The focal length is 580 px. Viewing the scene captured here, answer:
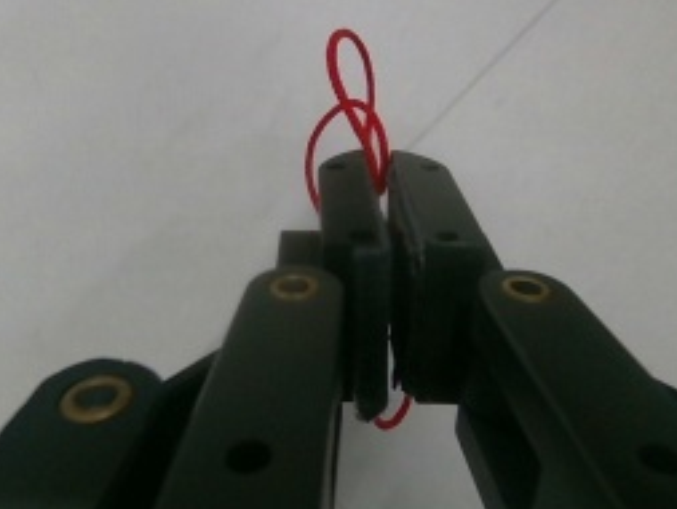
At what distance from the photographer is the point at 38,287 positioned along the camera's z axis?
0.122 meters

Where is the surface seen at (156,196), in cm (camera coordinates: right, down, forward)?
(-4.0, -1.3, 12.8)

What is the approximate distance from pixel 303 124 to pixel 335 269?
5.7 cm

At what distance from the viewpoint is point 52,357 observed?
0.120 metres

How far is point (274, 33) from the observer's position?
0.139 m

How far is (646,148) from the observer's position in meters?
0.140

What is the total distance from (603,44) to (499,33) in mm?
27

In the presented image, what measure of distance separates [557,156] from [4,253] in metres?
0.126

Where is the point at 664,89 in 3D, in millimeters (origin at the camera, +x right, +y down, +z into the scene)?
(81, -41, 144)

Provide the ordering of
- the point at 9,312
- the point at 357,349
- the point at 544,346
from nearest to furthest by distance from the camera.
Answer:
the point at 544,346
the point at 357,349
the point at 9,312

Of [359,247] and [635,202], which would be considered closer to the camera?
[359,247]

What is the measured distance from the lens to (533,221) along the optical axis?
0.134m

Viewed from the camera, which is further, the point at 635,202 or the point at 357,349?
the point at 635,202

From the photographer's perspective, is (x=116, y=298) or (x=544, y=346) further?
(x=116, y=298)

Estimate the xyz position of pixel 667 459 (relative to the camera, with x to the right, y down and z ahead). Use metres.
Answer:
(0.031, 0.019, 0.054)

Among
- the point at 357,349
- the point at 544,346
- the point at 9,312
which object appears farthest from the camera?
the point at 9,312

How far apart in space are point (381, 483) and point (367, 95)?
0.283 feet

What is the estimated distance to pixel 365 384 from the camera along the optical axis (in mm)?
91

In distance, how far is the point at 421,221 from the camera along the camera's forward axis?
3.51 inches

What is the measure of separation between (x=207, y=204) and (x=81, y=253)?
2.9 cm

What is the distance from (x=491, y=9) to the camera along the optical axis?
0.144 m

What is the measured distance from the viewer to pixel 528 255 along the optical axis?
0.132 meters

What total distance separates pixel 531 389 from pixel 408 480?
2.52 inches
